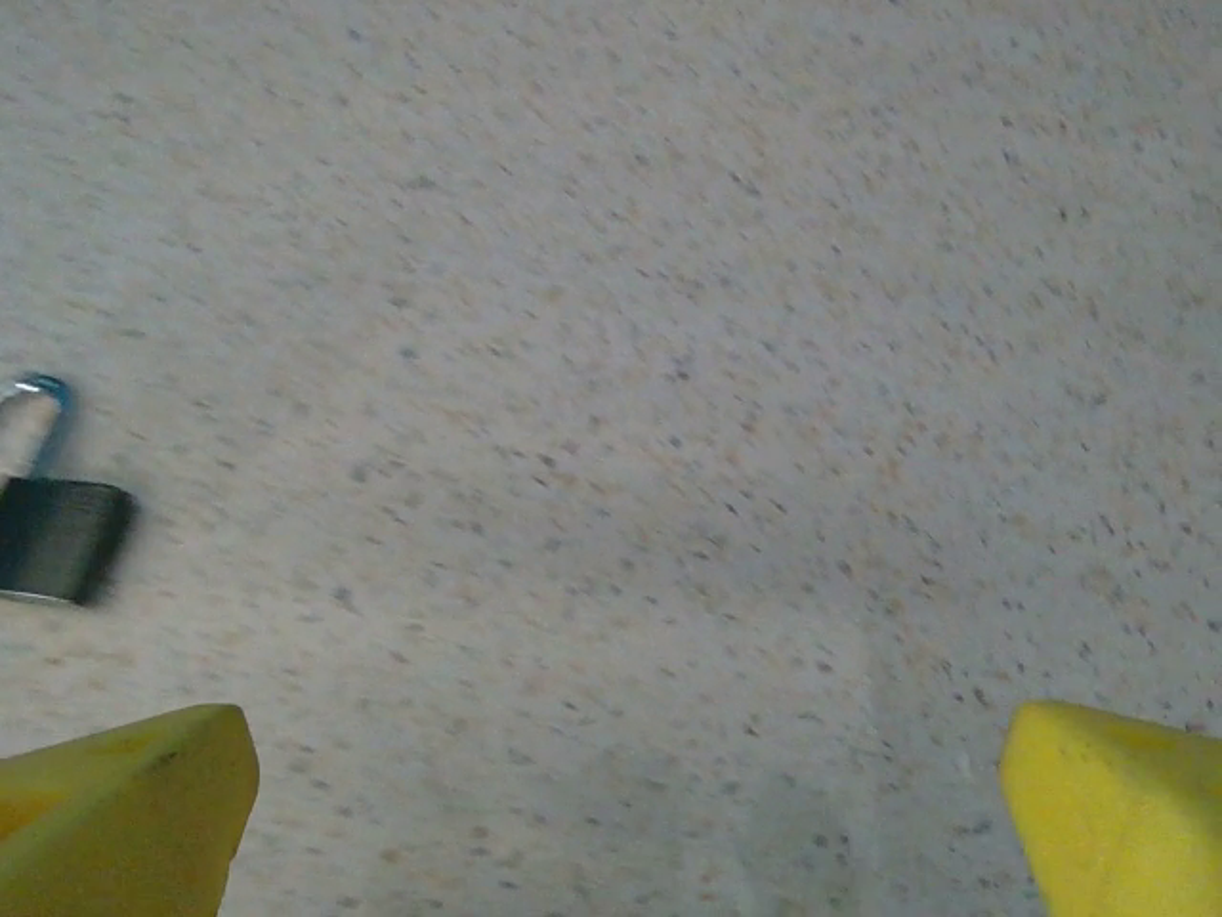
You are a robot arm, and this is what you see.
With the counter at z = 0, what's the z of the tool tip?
7.5 cm.
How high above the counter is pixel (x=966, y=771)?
0.0 cm.
